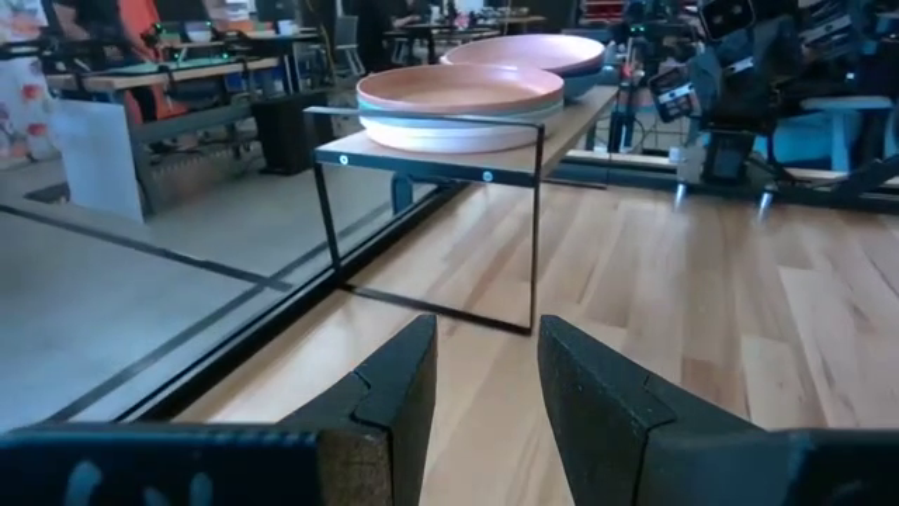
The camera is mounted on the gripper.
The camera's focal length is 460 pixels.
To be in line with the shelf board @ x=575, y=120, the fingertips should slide 11cm to the right.
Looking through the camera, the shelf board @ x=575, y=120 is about 46cm away.
